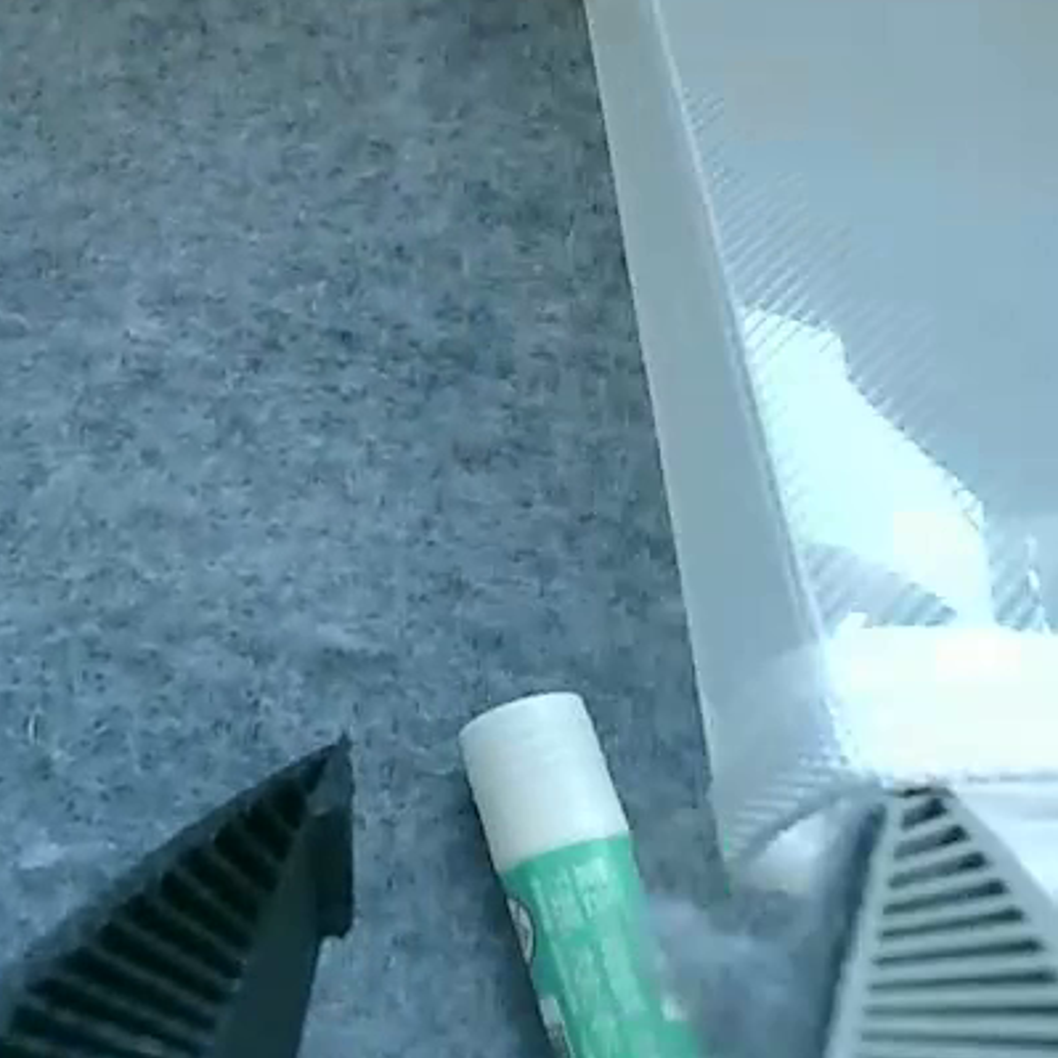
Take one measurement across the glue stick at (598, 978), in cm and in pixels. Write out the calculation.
Actual size: about 1.9 cm
Opposite edges: (536, 999), (662, 957)
Size in pixels = sqrt((662 - 536)^2 + (999 - 957)^2) = 133 px
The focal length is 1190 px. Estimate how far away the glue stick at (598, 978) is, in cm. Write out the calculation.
Distance = focal length * actual size / size in pixels = 1190 * 1.9 / 133 = 17.0 cm
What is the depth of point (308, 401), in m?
0.216
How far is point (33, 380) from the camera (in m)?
0.221
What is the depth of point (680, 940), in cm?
17.6
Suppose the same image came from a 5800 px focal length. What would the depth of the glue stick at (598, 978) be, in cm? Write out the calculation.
Distance = focal length * actual size / size in pixels = 5800 * 1.9 / 133 = 82.9 cm
